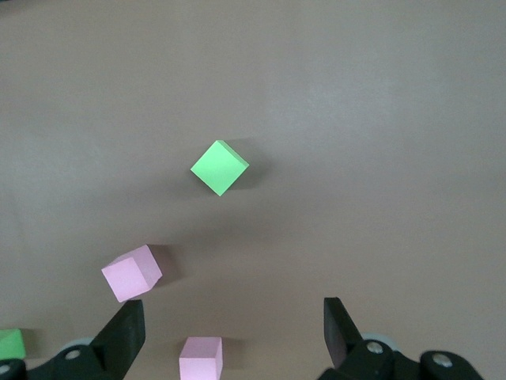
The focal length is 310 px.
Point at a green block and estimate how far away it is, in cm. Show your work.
Position in the image: (220, 166)
Edges: (205, 182), (233, 151)
Apparent size = sqrt((233 - 205)^2 + (182 - 151)^2) = 42 px
True size ≈ 6.3 cm
Depth = focal length * true size / apparent size = 310 * 6.3 / 42 = 46.5 cm
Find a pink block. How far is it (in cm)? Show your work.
Position in the image: (132, 275)
Edges: (123, 255), (143, 293)
Apparent size = sqrt((143 - 123)^2 + (293 - 255)^2) = 43 px
True size ≈ 7.0 cm
Depth = focal length * true size / apparent size = 310 * 7.0 / 43 = 50.5 cm
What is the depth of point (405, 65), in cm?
47.0
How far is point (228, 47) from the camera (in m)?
0.485
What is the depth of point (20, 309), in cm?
58.7
